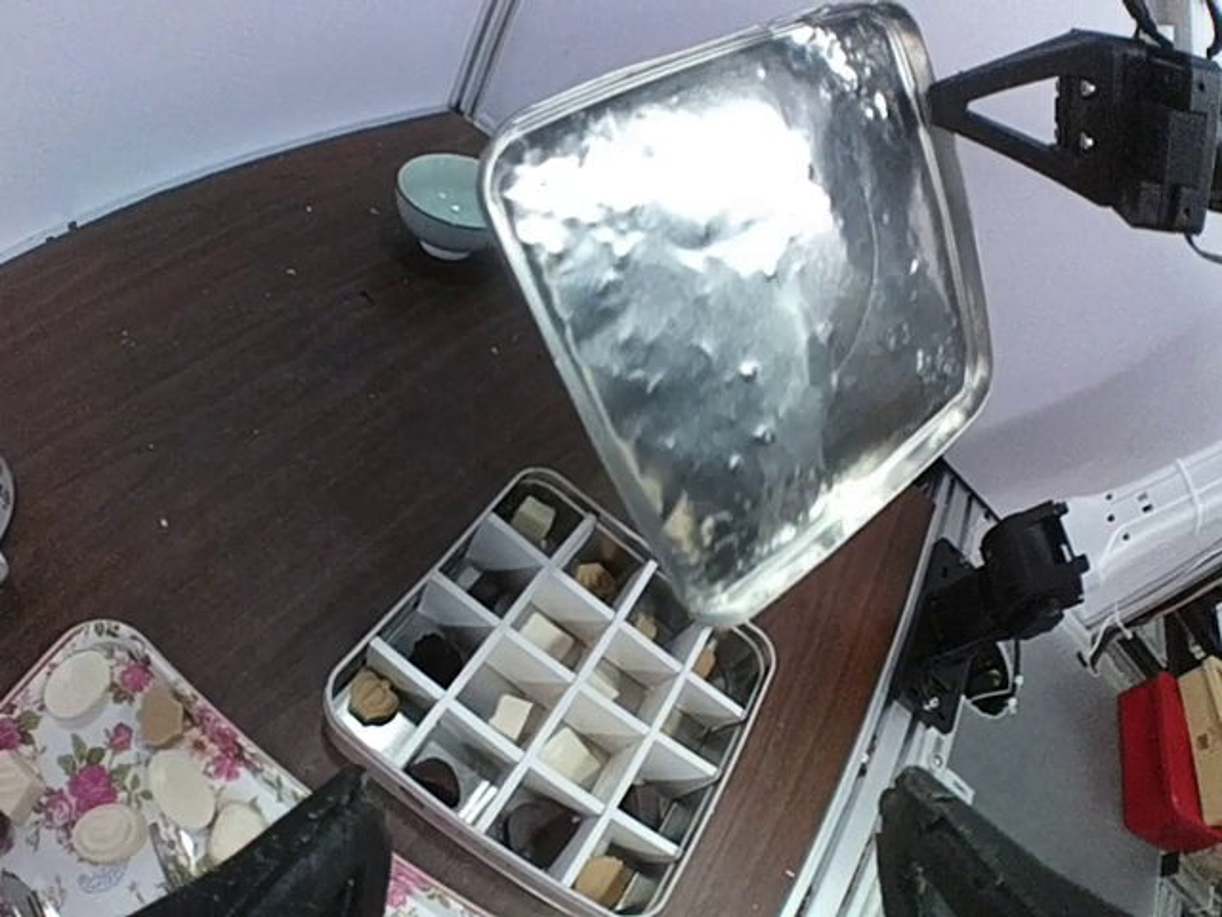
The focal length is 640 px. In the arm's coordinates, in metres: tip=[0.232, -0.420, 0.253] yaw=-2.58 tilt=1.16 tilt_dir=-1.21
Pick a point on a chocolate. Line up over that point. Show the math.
Chocolate: at (434, 774)
Spot straight below the gripper: (430, 871)
Offset right in the picture: about -0.006 m
Offset up in the picture: about 0.046 m
Picture right, in the arm's axes = (cos(yaw), sin(yaw)) = (cos(-2.58), sin(-2.58)) = (-0.846, -0.533)
Picture up, in the arm's axes = (-sin(yaw), cos(yaw)) = (0.533, -0.846)
Move = offset right * picture right + offset up * picture up = -0.006 * (-0.846, -0.533) + 0.046 * (0.533, -0.846) = (0.030, -0.036) m
Target = tip + move = (0.232, -0.420) + (0.030, -0.036) = (0.262, -0.456) m
Length of the move = sqrt(0.030^2 + (-0.036)^2) = 0.047 m
Lined up to begin with (within 0.02 m)? 0.047 >= 0.02, so no
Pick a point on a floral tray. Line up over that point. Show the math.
Floral tray: at (111, 765)
Spot straight below the gripper: (430, 871)
Offset right in the picture: about -0.163 m
Offset up in the picture: about 0.011 m
Picture right, in the arm's axes = (cos(yaw), sin(yaw)) = (cos(-2.58), sin(-2.58)) = (-0.846, -0.533)
Picture up, in the arm's axes = (-sin(yaw), cos(yaw)) = (0.533, -0.846)
Move = offset right * picture right + offset up * picture up = -0.163 * (-0.846, -0.533) + 0.011 * (0.533, -0.846) = (0.144, 0.078) m
Target = tip + move = (0.232, -0.420) + (0.144, 0.078) = (0.376, -0.342) m
Length of the move = sqrt(0.144^2 + 0.078^2) = 0.164 m
Lined up to begin with (within 0.02 m)? 0.164 >= 0.02, so no
